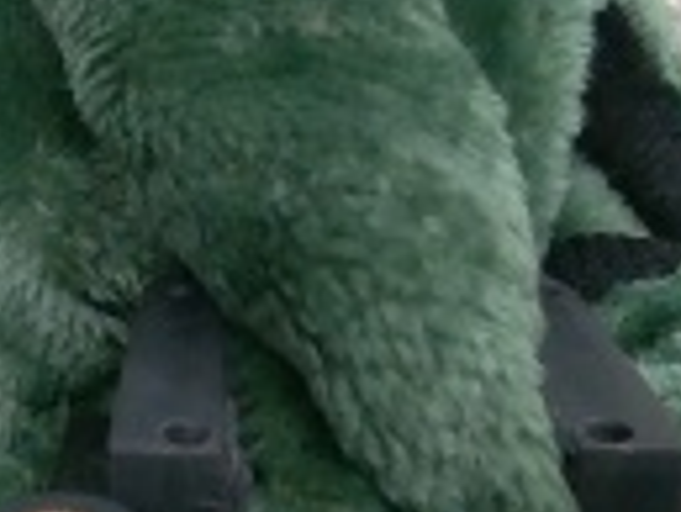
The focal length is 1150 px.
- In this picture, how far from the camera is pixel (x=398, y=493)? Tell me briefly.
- 76 mm from the camera.
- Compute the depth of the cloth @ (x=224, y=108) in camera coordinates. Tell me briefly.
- Maybe 87 mm.
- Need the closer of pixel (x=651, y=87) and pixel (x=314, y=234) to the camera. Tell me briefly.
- Going with pixel (x=314, y=234).
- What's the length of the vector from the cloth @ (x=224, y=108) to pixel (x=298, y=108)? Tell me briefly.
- Somewhere around 6 mm.
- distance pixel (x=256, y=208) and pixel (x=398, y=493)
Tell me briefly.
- Around 23 mm, point to point.
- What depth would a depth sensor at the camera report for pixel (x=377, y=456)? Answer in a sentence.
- Pixel (x=377, y=456) sits about 78 mm away.
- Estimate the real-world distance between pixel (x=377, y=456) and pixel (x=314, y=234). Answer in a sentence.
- It comes to 17 mm.
